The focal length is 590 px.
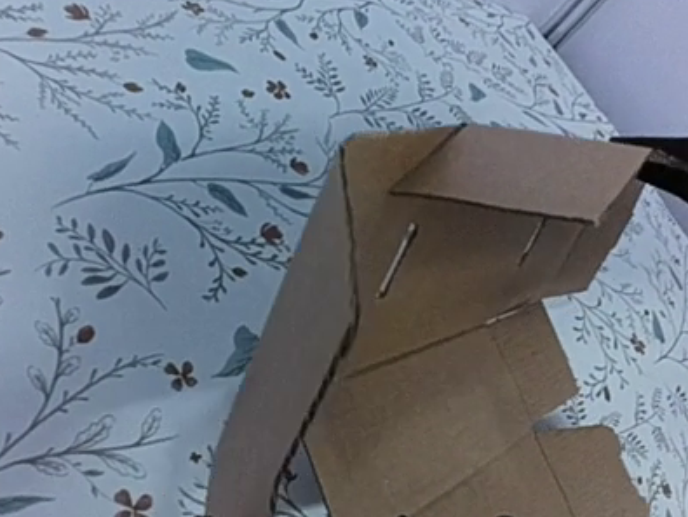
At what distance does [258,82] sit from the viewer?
336mm

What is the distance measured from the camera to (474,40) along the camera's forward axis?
0.57 metres

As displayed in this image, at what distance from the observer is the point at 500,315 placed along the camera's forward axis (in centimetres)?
30.2

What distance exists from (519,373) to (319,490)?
0.14m

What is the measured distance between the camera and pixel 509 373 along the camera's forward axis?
0.949 feet

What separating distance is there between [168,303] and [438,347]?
124mm

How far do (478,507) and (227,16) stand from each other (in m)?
0.32

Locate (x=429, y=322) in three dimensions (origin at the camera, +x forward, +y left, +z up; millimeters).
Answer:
(251, -36, -28)

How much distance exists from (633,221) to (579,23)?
370 mm

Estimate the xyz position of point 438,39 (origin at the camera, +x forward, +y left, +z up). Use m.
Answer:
(0.515, -0.086, 0.201)

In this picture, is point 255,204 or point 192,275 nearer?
point 192,275

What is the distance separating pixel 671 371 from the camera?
0.42 metres

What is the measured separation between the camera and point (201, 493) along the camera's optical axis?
19.2 cm

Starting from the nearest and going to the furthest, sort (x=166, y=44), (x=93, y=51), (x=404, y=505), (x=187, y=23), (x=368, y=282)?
(x=368, y=282) → (x=404, y=505) → (x=93, y=51) → (x=166, y=44) → (x=187, y=23)

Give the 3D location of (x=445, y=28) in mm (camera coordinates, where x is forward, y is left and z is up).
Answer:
(541, -98, 223)

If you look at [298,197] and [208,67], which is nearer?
[298,197]

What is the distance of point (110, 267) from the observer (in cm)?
22.1

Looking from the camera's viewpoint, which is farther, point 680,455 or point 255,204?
point 680,455

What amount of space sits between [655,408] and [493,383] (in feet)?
0.60

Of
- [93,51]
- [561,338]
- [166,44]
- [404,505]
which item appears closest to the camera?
[404,505]

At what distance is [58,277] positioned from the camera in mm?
207

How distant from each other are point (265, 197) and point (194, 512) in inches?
6.12

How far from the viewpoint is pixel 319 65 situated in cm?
38.2
